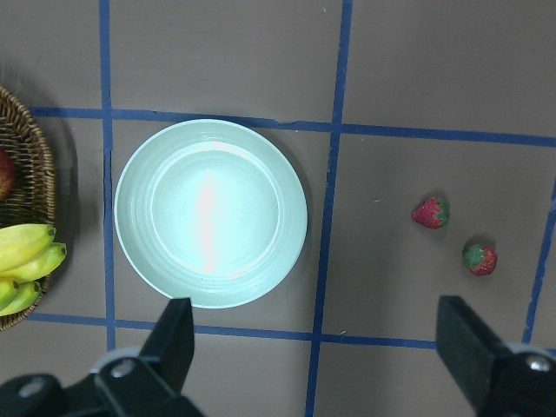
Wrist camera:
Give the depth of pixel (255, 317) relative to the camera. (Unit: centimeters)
46.6 cm

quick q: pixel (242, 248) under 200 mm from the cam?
No

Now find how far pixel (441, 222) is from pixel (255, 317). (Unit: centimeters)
22.8 cm

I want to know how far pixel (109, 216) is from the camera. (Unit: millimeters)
445 mm

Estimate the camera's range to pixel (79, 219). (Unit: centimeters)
44.7 cm

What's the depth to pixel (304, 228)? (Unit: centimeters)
42.2 cm

